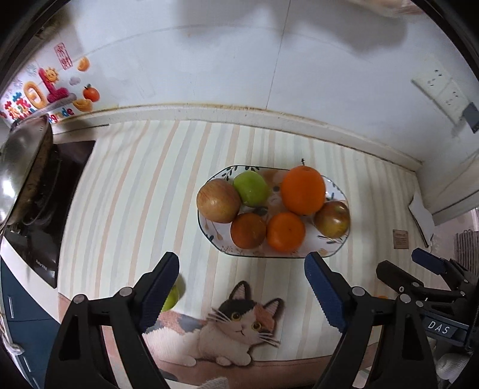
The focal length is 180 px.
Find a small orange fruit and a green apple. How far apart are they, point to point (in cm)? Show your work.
Small orange fruit: at (286, 230), depth ≈ 25.7 cm
Green apple: at (251, 187), depth ≈ 27.6 cm
Offset across the image ≈ 8.0 cm
Depth offset = 27.6 - 25.7 = 1.9 cm
Straight-line distance = √(offset across the image² + depth offset²) = √(8.0² + 1.9²) = 8.2 cm
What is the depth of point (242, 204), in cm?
28.7
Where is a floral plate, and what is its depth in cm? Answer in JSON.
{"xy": [217, 232], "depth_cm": 29.1}
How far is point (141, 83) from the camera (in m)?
0.287
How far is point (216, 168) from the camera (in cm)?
34.8
